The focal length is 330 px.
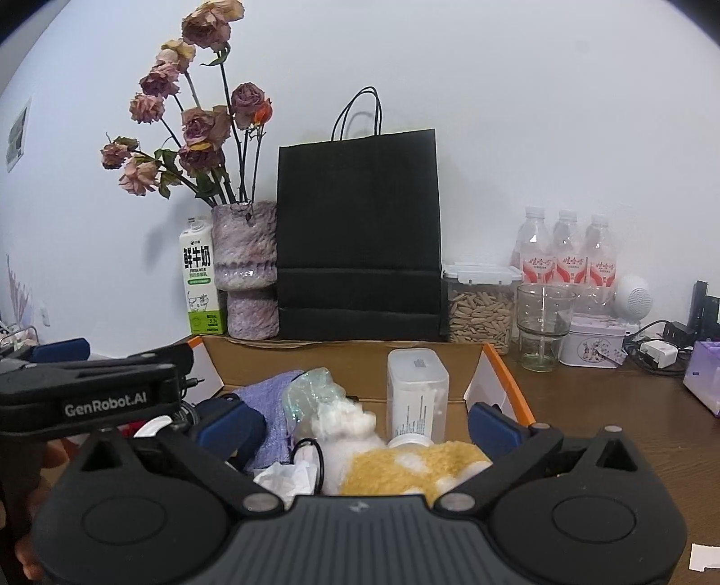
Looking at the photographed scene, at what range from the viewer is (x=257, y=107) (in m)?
0.389

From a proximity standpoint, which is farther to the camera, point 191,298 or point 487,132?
point 191,298

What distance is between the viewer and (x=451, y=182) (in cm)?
51.6

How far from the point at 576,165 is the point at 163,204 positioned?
0.890 m

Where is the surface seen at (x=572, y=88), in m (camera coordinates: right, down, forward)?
(0.379, -0.424, 0.394)

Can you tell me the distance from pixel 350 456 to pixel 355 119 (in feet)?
1.826

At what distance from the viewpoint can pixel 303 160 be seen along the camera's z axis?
1.539ft

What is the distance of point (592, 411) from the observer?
0.301 m

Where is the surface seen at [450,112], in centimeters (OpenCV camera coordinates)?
(15.4, -36.5, 47.6)

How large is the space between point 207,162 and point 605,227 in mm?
648

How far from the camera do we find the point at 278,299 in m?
0.587

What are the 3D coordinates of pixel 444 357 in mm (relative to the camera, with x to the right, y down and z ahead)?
(85, 33, 334)

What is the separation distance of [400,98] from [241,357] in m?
0.498

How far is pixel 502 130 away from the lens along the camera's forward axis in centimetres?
46.3

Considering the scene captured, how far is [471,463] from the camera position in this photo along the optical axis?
0.591 ft

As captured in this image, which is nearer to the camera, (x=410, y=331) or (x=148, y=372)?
(x=148, y=372)

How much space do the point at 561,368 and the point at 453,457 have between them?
325mm

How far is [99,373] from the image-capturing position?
0.104 m

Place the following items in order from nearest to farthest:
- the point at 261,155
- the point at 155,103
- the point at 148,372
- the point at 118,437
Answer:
the point at 118,437
the point at 148,372
the point at 155,103
the point at 261,155

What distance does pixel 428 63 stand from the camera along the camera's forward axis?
45.2cm

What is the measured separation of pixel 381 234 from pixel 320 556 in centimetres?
45.4

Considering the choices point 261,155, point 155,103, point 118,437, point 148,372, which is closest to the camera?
point 118,437

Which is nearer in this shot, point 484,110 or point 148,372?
point 148,372
